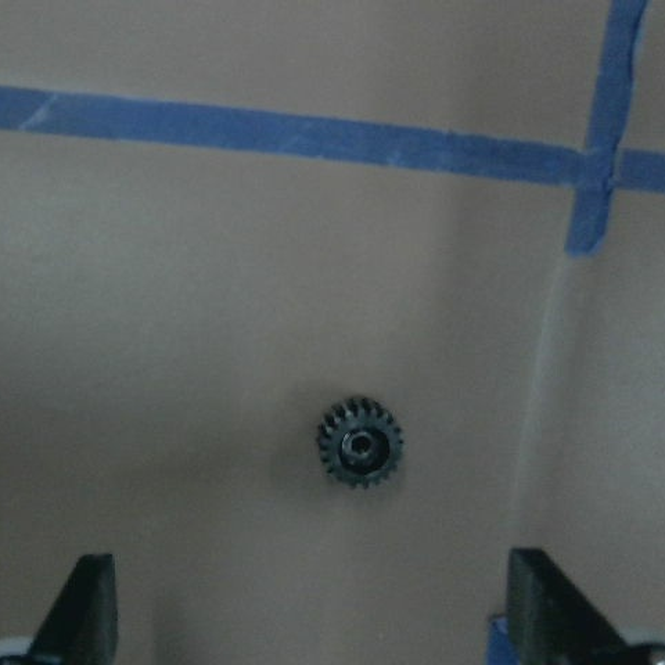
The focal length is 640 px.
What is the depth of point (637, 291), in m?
0.168
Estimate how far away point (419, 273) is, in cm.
16.5
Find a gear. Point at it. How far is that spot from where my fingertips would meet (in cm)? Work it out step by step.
Where the fingertips would meet: pixel (307, 565), depth: about 16.0 cm
Gear: pixel (359, 435), depth: about 16.8 cm
Forward = object depth - fingertip depth = 16.8 - 16.0 = 0.8 cm
Right of the fingertips: about 1.4 cm
Down from the fingertips: about -3.1 cm
Distance = sqrt(forward^2 + right^2 + down^2) = sqrt(0.8^2 + 1.4^2 + (-3.1)^2) = 3.5 cm
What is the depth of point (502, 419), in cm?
17.3
